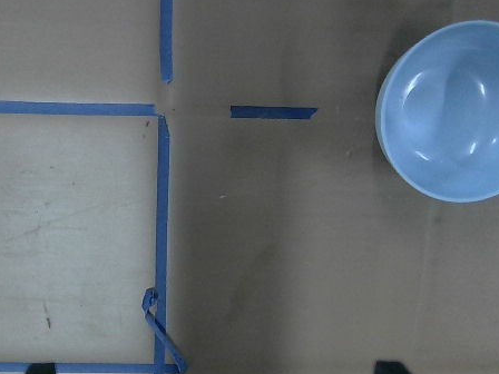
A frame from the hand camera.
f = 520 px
Homework: in the wrist camera image, how far above or below the gripper axis is the blue bowl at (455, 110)? Answer in centimeters. Just the number. Positive means up. -> 8.8
how far left or right do the fingers have to go to be in line with the blue bowl
Answer in centimeters. Just the number. Count right as positive. -> 22.2
Depth reading at the blue bowl? Answer in centimeters. Just the number. -> 43.6
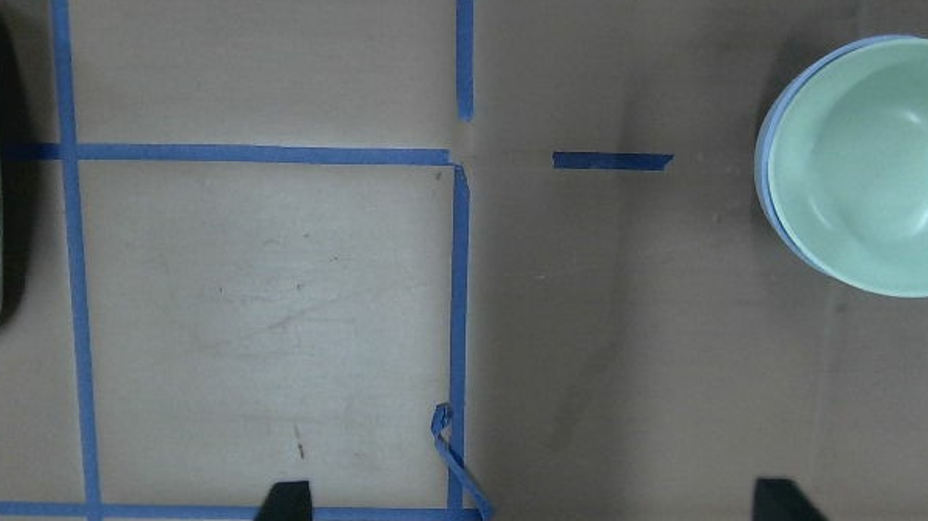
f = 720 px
Homework: in the wrist camera image, how far above or below the gripper axis is the green bowl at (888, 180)? Answer in centimeters. Just the number. Use signs: + is up. -> 5.7
how far left or right do the fingers have to go to be in line with the green bowl
Answer in centimeters. Just the number. Positive means right. -> 23.7
Depth reading at the green bowl? Answer in centimeters. Just the number. -> 43.9
